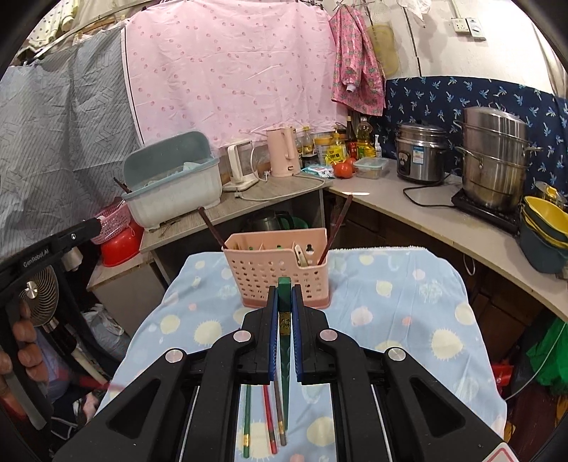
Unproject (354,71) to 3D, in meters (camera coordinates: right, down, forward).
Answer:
(0.375, -0.911, 0.897)

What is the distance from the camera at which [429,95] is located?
0.758m

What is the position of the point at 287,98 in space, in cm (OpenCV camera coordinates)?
(0.7, -76.7, 103.4)

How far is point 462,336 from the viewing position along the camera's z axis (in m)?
0.265

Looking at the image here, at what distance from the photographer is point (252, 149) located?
3.145 feet

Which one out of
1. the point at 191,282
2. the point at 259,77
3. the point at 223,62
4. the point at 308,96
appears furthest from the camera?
the point at 308,96

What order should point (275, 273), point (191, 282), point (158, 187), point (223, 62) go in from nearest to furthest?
point (275, 273) < point (191, 282) < point (158, 187) < point (223, 62)

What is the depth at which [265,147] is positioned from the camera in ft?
3.630

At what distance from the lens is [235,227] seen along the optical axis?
3.733 ft

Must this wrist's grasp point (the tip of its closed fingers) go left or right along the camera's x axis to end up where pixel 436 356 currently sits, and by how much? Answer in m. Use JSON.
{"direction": "right", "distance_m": 0.244}

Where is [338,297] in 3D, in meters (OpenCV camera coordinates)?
(0.108, 0.120, 0.433)

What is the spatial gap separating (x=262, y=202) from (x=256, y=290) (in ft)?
1.478

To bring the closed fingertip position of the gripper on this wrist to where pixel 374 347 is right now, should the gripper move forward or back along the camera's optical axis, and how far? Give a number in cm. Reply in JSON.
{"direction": "forward", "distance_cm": 18.7}

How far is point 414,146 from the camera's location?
0.748m

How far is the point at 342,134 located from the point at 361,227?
60.7 centimetres

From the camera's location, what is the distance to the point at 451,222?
1.787 ft

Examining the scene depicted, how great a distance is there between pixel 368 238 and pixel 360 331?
2.304 ft

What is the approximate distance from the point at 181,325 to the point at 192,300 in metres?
0.076

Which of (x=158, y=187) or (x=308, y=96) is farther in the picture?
(x=308, y=96)

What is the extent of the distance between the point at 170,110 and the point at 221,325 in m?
0.949

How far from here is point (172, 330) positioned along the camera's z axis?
0.411 meters

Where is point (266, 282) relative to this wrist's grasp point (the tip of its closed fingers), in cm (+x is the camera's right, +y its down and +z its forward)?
(-3.6, 4.4, 27.6)

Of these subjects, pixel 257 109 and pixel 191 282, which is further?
pixel 257 109

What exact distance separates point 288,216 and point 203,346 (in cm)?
74.4

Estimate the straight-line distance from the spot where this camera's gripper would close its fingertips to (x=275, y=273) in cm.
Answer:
26.0

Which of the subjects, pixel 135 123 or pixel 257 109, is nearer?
pixel 135 123

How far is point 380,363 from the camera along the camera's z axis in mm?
62
